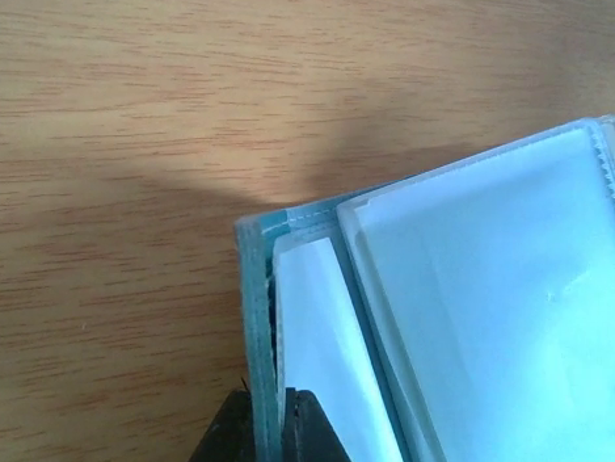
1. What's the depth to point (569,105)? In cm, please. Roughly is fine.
about 20 cm
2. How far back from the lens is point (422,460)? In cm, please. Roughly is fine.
about 12 cm
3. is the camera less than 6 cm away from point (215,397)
no
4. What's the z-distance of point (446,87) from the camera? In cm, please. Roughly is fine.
about 17 cm
